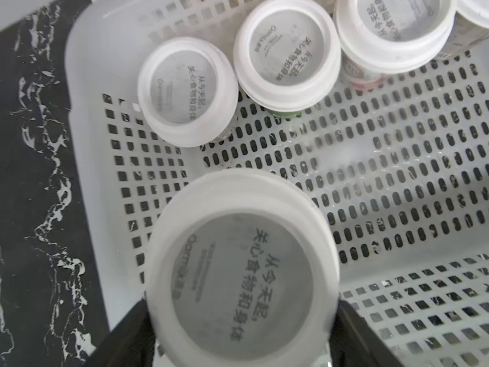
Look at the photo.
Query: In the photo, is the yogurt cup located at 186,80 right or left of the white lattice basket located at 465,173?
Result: Left.
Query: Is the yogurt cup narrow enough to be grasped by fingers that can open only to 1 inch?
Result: No.
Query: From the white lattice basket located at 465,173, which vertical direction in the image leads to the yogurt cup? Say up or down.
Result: Up.
